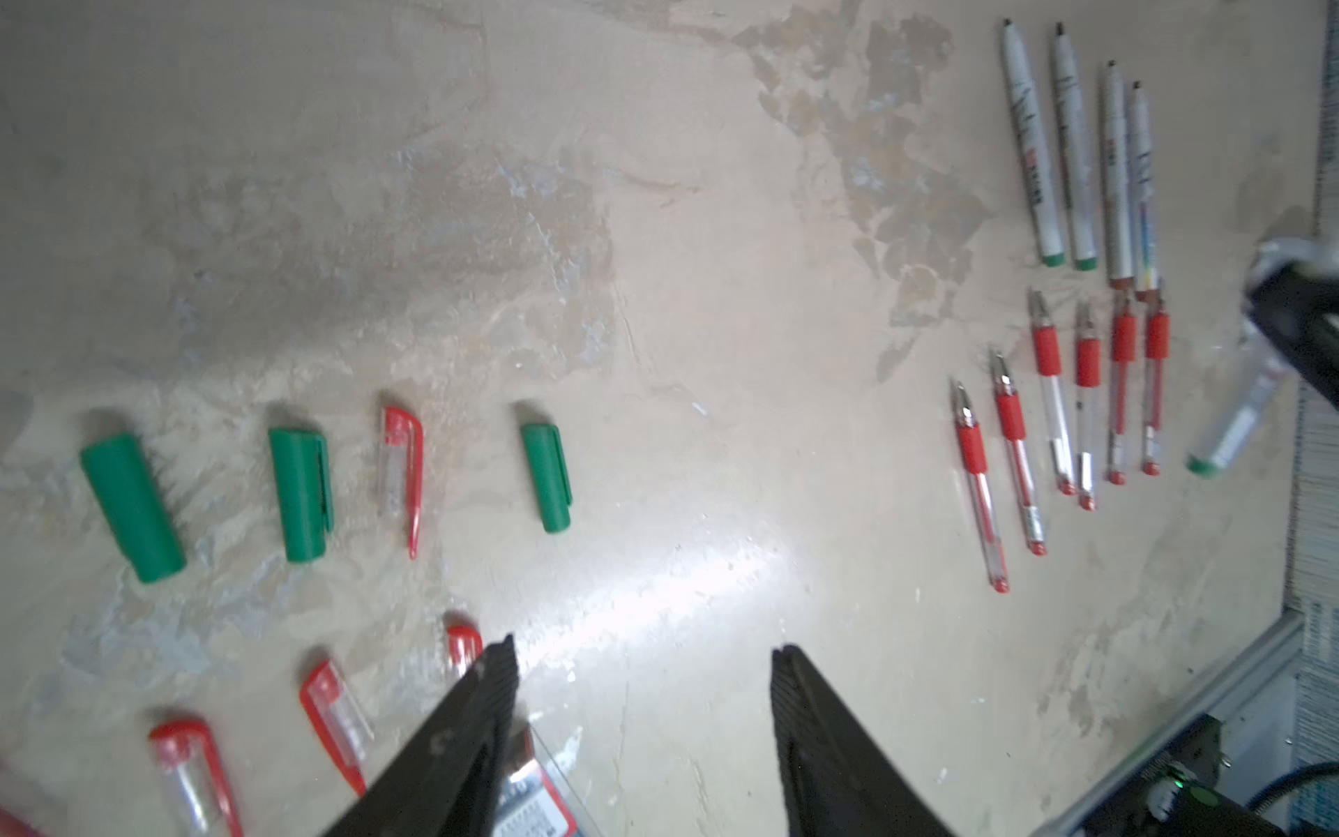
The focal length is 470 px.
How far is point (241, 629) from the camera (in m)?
0.16
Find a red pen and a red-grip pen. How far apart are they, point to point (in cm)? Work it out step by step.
Red pen: at (969, 431), depth ≈ 27.3 cm
Red-grip pen: at (1160, 326), depth ≈ 33.5 cm
Gap in the image plane ≈ 19.2 cm
Depth gap = 33.5 - 27.3 = 6.2 cm
Straight-line distance = √(gap in the image plane² + depth gap²) = √(19.2² + 6.2²) = 20.2 cm
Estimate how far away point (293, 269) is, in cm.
15.4
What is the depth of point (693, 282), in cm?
20.6
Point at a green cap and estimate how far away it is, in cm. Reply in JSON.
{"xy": [114, 460], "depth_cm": 13.4}
